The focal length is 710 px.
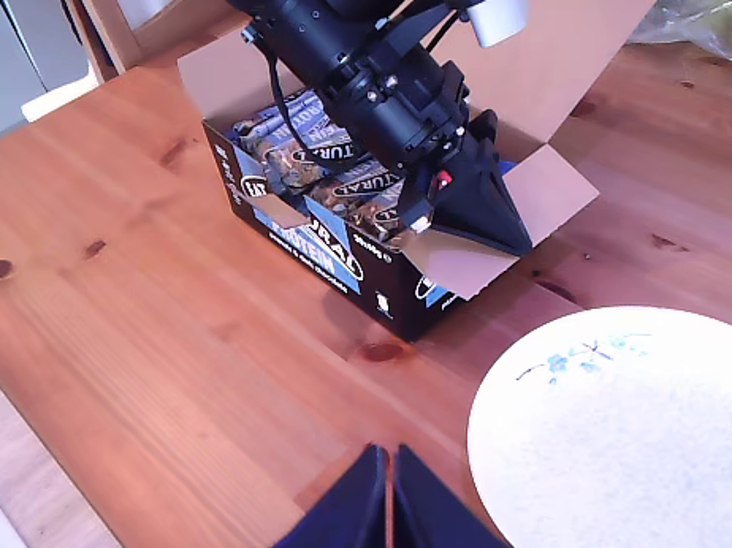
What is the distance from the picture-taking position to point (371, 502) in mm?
104

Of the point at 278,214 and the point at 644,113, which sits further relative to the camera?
the point at 644,113

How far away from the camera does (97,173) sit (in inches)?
28.09

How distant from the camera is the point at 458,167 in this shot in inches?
15.37

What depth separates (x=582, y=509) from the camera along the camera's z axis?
0.384m

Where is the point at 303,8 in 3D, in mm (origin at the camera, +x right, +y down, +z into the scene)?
(-30, -129, 360)

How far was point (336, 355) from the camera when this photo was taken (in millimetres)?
496

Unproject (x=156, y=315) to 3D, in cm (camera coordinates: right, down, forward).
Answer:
(-16.2, 3.3, 55.4)

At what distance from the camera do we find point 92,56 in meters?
0.952

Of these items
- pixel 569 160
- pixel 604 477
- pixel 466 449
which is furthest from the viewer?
pixel 569 160

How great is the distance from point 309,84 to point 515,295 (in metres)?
0.218

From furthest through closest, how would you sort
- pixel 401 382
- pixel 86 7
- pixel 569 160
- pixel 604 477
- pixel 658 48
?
pixel 86 7 > pixel 658 48 > pixel 569 160 > pixel 401 382 > pixel 604 477

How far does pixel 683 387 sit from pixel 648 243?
13.9 cm

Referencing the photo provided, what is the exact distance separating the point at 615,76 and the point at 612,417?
0.398 meters

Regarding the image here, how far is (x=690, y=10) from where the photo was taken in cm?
66.7

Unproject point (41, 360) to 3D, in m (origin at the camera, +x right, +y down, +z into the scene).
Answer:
(-0.242, 0.065, 0.539)

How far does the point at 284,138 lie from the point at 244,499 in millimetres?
280

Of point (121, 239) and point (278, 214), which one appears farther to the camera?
point (121, 239)

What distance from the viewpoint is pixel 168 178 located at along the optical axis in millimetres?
687

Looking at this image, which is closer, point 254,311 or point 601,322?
point 601,322

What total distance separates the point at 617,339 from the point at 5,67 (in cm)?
206.8

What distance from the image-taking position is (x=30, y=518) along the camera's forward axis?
440mm

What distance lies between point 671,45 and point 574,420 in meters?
0.467
